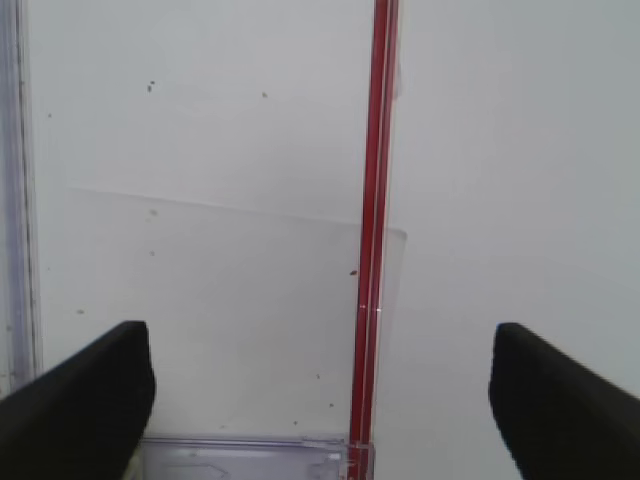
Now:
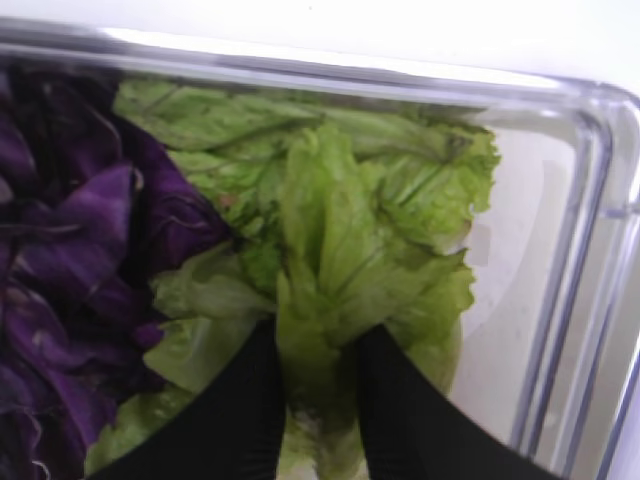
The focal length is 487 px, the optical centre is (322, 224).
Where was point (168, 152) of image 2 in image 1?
out of view
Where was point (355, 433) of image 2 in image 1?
out of view
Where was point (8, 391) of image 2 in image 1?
out of view
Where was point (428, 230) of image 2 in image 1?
out of view
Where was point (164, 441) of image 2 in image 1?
on the gripper
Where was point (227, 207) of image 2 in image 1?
out of view
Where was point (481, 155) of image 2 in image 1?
out of view
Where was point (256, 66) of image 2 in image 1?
out of view
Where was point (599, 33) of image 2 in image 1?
out of view
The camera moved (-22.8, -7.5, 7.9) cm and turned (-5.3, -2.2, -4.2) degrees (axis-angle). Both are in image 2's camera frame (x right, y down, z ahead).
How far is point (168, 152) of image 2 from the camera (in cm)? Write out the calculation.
Match in image 1: out of view, so can't triangulate
Depth ~ 12.0 cm
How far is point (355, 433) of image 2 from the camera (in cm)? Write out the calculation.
Match in image 1: out of view, so can't triangulate
Depth ~ 11.8 cm
